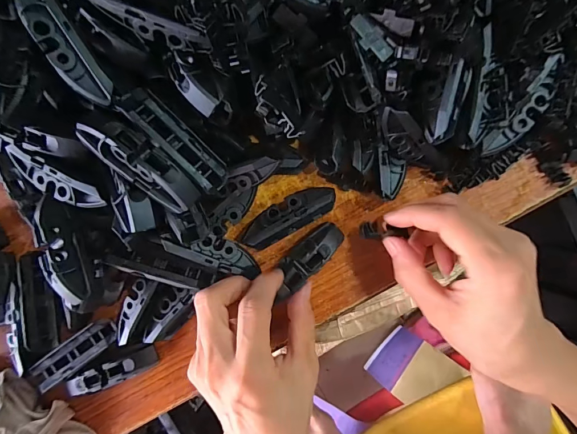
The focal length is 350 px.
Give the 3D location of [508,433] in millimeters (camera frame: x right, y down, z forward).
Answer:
(243, 237, 389)

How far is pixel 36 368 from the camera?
0.846 ft

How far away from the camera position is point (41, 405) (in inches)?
10.47

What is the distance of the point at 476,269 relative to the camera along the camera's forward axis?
0.607ft

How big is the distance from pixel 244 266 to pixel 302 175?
79 millimetres

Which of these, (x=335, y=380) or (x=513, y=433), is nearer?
(x=513, y=433)

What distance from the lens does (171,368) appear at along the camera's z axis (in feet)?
0.881

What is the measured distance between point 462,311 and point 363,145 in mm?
118

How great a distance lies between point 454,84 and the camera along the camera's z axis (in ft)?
0.637

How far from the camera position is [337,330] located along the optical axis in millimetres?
455

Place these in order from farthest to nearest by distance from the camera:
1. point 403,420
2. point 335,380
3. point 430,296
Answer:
1. point 335,380
2. point 403,420
3. point 430,296

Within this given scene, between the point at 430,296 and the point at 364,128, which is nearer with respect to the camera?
the point at 430,296

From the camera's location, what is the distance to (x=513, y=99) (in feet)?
0.681

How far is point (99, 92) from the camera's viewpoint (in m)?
0.192

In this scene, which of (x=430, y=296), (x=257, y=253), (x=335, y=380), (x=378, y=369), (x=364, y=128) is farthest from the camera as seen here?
(x=335, y=380)

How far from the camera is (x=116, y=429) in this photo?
0.882 feet

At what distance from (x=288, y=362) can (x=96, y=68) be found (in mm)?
199

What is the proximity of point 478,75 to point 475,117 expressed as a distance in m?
0.024

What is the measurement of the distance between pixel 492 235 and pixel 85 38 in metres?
0.241

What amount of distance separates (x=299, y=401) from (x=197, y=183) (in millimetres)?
142

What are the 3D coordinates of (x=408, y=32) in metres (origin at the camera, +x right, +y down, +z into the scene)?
(0.061, -0.094, 0.180)

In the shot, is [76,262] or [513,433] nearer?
[76,262]

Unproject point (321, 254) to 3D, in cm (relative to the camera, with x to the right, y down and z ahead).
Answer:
(2.2, 2.5, 23.8)
